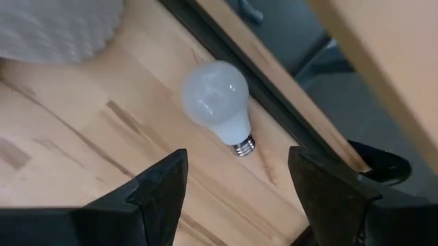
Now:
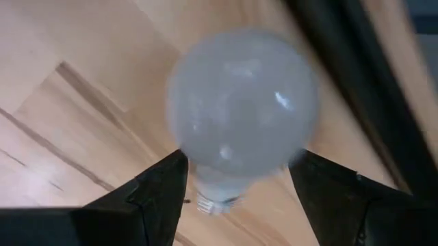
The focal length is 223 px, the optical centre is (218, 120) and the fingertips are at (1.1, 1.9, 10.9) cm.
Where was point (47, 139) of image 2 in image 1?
[96, 145]
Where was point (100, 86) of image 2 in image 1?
[129, 111]
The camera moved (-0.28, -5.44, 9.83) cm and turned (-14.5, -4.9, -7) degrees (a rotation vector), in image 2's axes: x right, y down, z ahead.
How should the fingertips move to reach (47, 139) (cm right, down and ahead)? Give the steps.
Same point in image 1: (96, 145)
Lens distortion: small
Corrected for the turn = (96, 145) rotated by (14.5, 4.9, 7) degrees = (120, 75)
Shift in x = 120 - 47 = 73 px
Pixels from centre = 120 - 218 = -98 px
Depth = (focal length * move right - pixels from centre * move ahead) / shift = (223 * (-0.28) - (-98) * 9.83) / 73 = (-62.44 - (-963.34)) / 73 = 900.9 / 73 = 12.3 cm
Right of the camera = (x - centre x) * depth / focal length = (47 - 218) * 12.3 / 223 = -9.4 cm
Down from the camera = (y - centre y) * depth / focal length = (139 - 120) * 12.3 / 223 = 1.0 cm
Offset = (right, down, depth) - fingertips = (-9.4, 1.0, 12.3) - (1.1, 1.9, 10.9) = (-10.5, -0.9, 1.4) cm
Between the fingers? no
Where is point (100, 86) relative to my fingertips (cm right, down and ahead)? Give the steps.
Same point in image 1: (129, 111)
Lens distortion: small
Corrected for the turn = (129, 111) rotated by (14.5, 4.9, 7) degrees = (152, 44)
Shift in x = 152 - 100 = 52 px
Pixels from centre = 152 - 218 = -66 px
Depth = (focal length * move right - pixels from centre * move ahead) / shift = (223 * (-0.28) - (-66) * 9.83) / 52 = (-62.44 - (-648.78)) / 52 = 586.34 / 52 = 11.3 cm
Right of the camera = (x - centre x) * depth / focal length = (100 - 218) * 11.3 / 223 = -6.0 cm
Down from the camera = (y - centre y) * depth / focal length = (86 - 120) * 11.3 / 223 = -1.7 cm
Offset = (right, down, depth) - fingertips = (-6.0, -1.7, 11.3) - (1.1, 1.9, 10.9) = (-7.1, -3.6, 0.4) cm
Between the fingers? no
